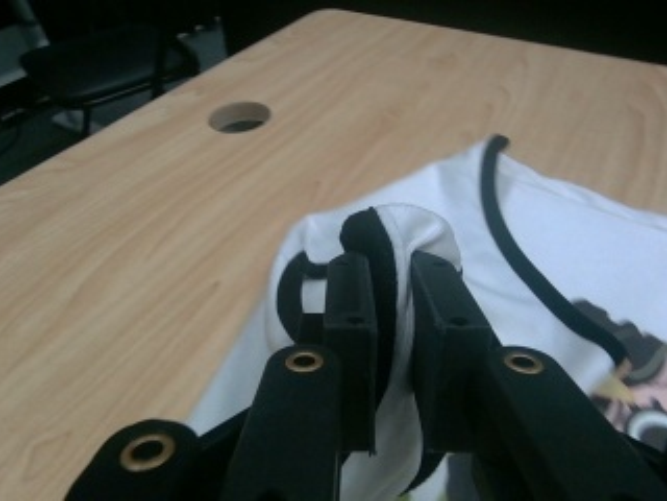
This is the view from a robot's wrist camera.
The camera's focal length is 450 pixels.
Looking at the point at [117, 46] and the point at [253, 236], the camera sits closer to the point at [253, 236].
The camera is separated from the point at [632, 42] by 48.8 centimetres.
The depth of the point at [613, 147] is 30.8 centimetres.
